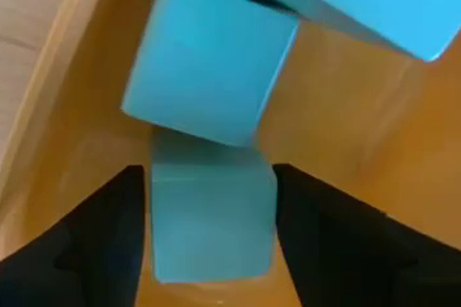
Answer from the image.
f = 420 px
- Determine the displacement, expressed in the gripper frame, that brings the fingertips to the mint-green cube at (210, 232). In inches, please.
- 0.1 inches left, 0.2 inches down and 0.6 inches back.
